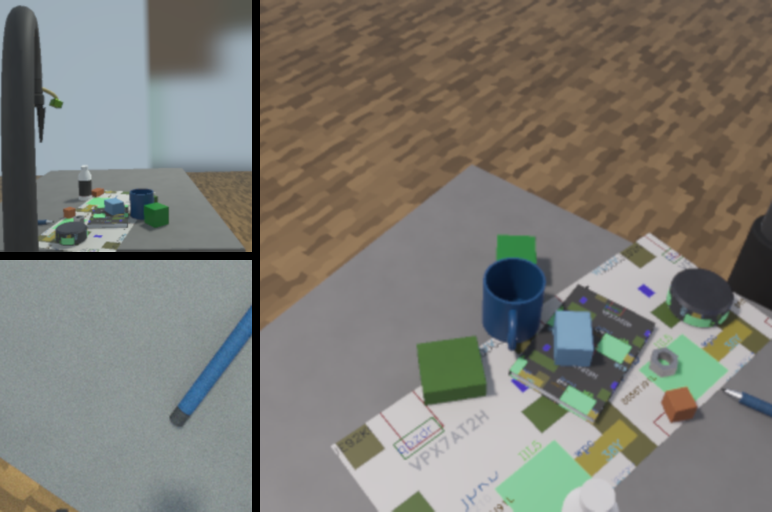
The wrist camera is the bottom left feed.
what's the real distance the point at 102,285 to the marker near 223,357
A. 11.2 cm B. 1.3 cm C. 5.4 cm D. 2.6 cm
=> A.
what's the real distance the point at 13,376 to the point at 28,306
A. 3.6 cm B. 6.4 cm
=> B.
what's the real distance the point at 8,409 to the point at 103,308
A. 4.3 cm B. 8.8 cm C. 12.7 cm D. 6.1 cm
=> C.
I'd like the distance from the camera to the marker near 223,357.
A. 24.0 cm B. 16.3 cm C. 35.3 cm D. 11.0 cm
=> C.
